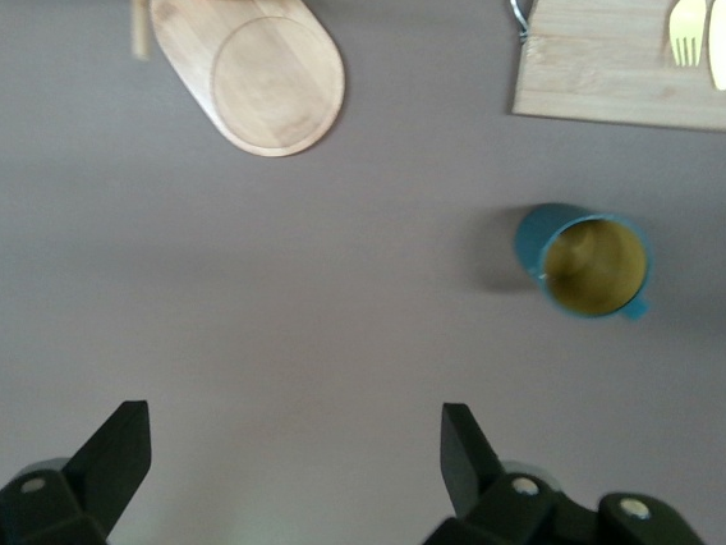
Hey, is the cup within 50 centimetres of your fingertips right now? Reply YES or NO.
YES
